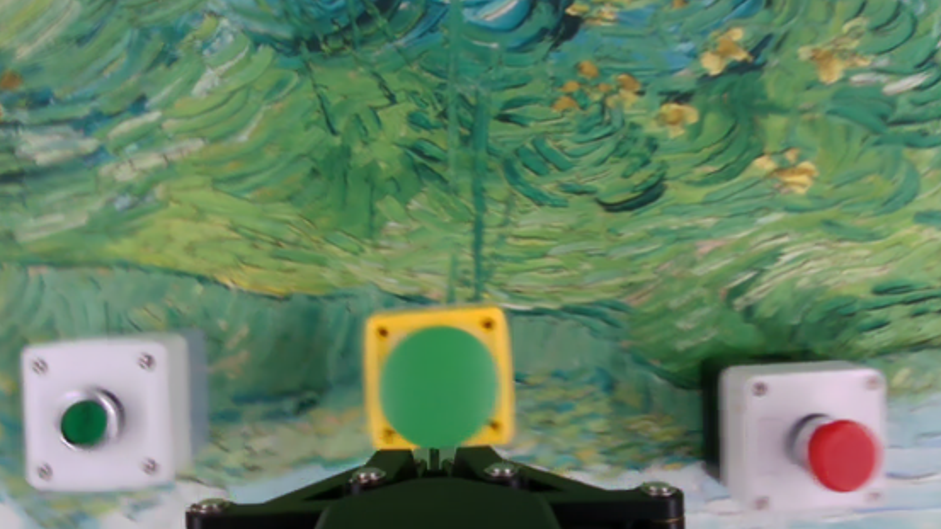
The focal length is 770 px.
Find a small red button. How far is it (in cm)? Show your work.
Location: (844, 448)
Opposite edges: (843, 420), (843, 492)
Span in pixels = 492 − 420 = 72 px
Real span ≈ 3.4 cm
Distance = focal length × real span ÷ span in pixels = 770 × 3.4 ÷ 72 = 36.4 cm
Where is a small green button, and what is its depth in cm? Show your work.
Location: (439, 373)
Opposite edges: (439, 327), (439, 446)
Span in pixels = 446 − 327 = 119 px
Real span ≈ 5.8 cm
Distance = focal length × real span ÷ span in pixels = 770 × 5.8 ÷ 119 = 37.5 cm
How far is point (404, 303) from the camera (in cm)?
45.8
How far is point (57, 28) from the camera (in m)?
0.45
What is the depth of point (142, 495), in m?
0.46
